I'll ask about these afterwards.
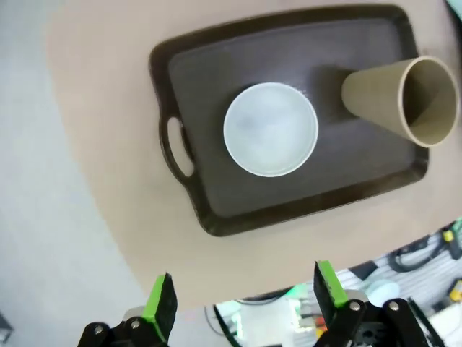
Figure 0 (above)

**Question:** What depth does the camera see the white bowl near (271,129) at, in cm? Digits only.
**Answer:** 34.1

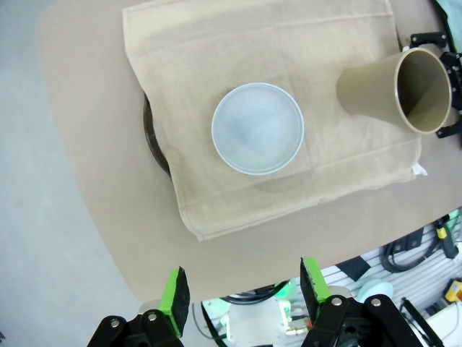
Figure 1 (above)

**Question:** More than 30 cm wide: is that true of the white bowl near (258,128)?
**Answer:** No.

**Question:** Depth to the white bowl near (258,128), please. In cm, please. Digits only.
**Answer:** 34.2

